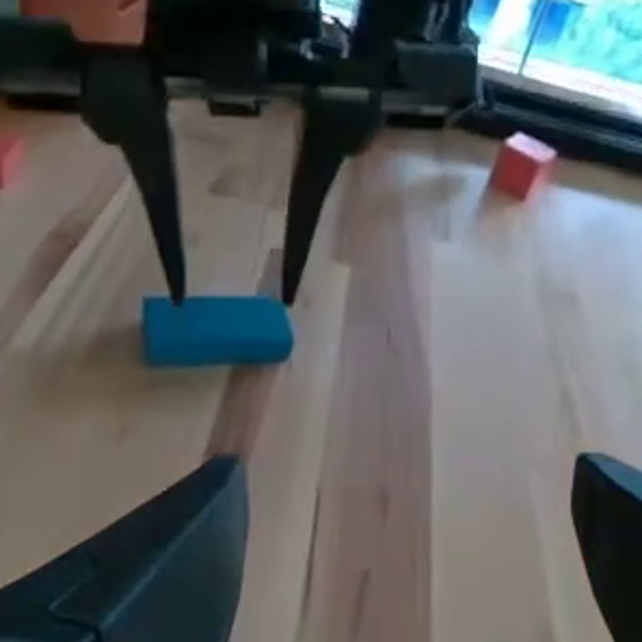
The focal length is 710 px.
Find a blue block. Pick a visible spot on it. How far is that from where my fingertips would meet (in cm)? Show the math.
Where the fingertips would meet: at (423, 483), depth ≈ 10.9 cm
Blue block: at (225, 329), depth ≈ 29.4 cm
Ahead = object depth − fingertip depth = 29.4 − 10.9 = 18.5 cm
Right of the fingertips ≈ -6.4 cm
Down from the fingertips ≈ -3.2 cm
Total distance = √(ahead² + right² + down²) = √(18.5² + (-6.4)² + (-3.2)²) = 19.8 cm
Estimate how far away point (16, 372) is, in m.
0.271
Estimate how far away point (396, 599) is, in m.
0.236
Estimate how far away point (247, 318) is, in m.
0.302
